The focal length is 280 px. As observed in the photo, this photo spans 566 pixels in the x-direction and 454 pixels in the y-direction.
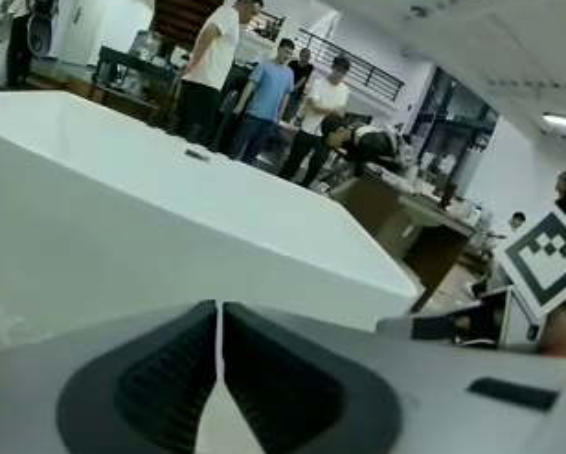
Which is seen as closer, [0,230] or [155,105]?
[0,230]

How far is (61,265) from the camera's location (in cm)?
56.3

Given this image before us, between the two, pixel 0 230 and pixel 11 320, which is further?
pixel 11 320

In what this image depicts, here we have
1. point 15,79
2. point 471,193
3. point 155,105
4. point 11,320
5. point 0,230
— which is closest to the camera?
point 0,230

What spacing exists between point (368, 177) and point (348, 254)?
1.278 m

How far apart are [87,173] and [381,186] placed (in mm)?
1704

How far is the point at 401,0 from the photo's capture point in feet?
9.553

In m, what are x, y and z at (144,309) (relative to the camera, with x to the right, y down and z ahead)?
(-0.342, 0.225, 0.655)

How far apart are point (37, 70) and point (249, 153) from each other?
3.058m

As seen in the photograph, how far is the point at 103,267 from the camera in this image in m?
0.581

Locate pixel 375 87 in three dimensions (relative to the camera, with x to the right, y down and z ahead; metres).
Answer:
(2.882, -3.948, 7.547)

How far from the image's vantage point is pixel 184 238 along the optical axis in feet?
1.886

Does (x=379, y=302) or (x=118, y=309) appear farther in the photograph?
(x=379, y=302)

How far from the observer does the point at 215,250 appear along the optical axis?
601mm

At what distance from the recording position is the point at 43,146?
466 mm

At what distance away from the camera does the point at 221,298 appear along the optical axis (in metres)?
0.665

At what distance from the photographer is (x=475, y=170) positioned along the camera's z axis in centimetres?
690.2

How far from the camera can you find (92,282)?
1.959 ft

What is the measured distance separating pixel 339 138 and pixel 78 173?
2.016 meters

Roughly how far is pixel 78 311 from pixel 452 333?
818mm

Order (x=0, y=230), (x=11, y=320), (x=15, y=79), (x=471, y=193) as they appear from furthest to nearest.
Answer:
(x=471, y=193) → (x=15, y=79) → (x=11, y=320) → (x=0, y=230)

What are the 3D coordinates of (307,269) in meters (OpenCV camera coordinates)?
(0.058, 0.098, 0.662)

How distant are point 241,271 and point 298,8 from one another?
3.842 m
